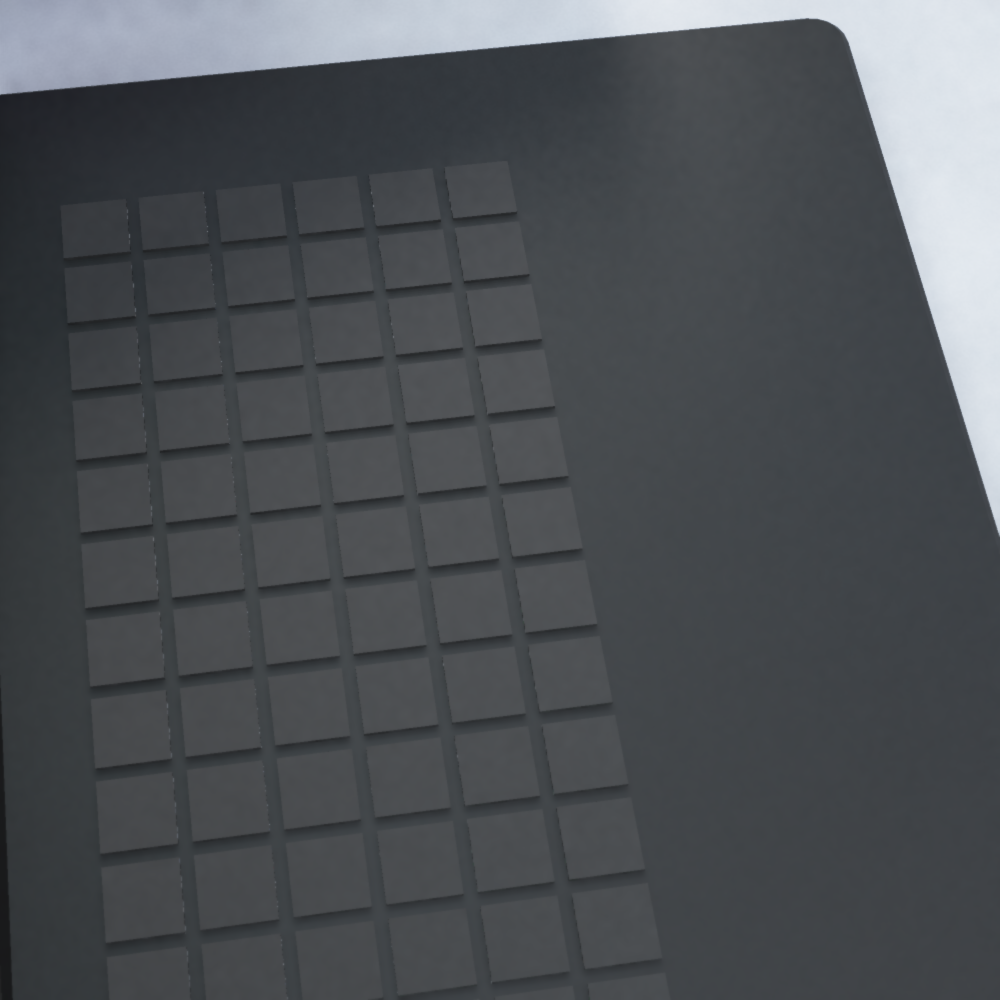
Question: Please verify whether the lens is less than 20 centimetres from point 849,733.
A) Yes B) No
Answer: B

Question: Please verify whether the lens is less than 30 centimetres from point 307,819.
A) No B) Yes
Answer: A

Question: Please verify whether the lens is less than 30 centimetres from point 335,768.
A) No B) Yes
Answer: A

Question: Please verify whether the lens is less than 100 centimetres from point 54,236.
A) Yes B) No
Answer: A

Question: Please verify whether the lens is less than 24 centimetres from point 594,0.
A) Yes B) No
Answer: B

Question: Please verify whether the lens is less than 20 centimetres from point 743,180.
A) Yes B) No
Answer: B

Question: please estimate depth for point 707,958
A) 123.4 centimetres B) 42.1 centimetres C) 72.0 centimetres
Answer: B

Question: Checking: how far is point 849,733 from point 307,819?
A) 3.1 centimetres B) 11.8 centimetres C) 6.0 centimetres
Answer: B

